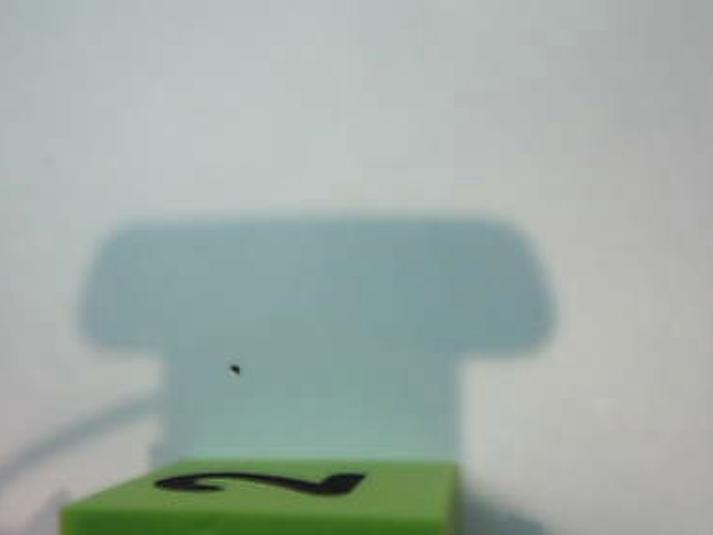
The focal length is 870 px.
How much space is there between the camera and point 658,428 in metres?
0.145

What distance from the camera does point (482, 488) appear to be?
148mm

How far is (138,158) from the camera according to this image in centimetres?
16.2

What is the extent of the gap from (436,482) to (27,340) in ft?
0.273

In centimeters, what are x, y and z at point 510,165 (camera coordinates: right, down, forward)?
(2.7, -1.7, 15.2)

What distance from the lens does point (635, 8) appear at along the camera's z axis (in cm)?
15.2

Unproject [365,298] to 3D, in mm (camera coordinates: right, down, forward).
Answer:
(2, 5, 154)

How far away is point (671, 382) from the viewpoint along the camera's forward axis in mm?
146

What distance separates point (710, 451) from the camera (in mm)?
144

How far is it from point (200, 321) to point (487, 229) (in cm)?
5.4

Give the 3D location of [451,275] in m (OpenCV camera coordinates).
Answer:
(0.016, 0.001, 0.152)

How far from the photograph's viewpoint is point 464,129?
0.504 ft

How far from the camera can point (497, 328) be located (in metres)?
0.150

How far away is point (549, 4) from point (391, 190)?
41 mm

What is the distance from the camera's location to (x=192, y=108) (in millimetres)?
161

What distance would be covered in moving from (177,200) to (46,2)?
0.154 ft

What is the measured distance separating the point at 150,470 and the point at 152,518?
0.050 metres

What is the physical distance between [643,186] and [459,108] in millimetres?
34
